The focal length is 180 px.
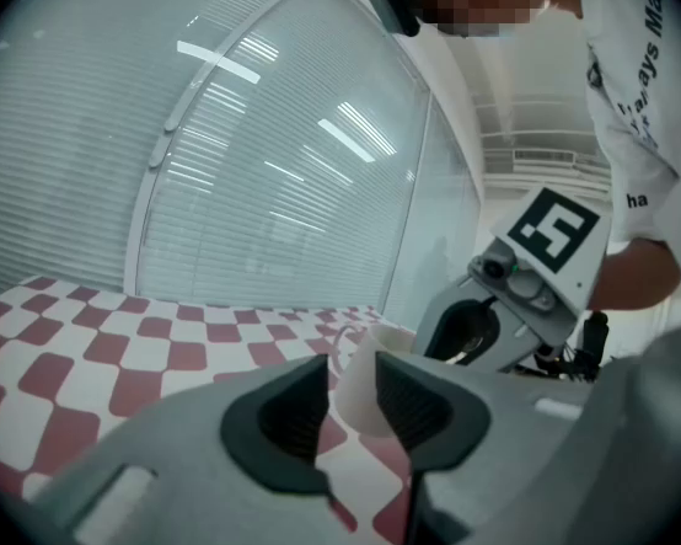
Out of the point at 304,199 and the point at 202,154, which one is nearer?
the point at 202,154

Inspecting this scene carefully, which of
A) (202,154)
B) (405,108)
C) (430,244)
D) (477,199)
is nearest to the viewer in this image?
(202,154)

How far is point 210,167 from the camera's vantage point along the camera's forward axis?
40.3 cm

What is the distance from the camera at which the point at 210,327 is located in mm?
356

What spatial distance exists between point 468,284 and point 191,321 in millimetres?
497

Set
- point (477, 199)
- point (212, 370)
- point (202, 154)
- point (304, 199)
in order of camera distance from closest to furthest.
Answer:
point (212, 370)
point (202, 154)
point (304, 199)
point (477, 199)

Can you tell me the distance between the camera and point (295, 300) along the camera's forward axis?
67.7 cm

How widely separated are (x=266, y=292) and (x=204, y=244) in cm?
24.3

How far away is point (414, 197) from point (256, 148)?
0.943 m

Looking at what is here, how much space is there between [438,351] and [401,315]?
3.842 feet

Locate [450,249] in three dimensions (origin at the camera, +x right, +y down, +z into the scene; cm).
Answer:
(111.6, -23.0, 170.1)

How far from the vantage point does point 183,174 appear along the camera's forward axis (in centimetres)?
36.2

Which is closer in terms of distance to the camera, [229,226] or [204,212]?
[204,212]

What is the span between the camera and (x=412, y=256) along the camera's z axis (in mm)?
1185

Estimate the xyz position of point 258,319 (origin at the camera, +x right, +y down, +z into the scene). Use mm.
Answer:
(-225, 130, 485)

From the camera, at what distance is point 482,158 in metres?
2.205

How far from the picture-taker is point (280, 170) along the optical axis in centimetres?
53.5

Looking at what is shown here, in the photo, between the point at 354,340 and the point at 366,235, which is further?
the point at 366,235

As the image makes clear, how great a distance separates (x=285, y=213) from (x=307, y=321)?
0.360 metres

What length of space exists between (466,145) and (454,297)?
246.7cm

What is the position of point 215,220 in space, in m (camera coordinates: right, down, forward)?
(-0.350, -0.141, 0.453)

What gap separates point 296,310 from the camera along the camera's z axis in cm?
63.8

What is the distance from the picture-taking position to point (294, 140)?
0.531 meters
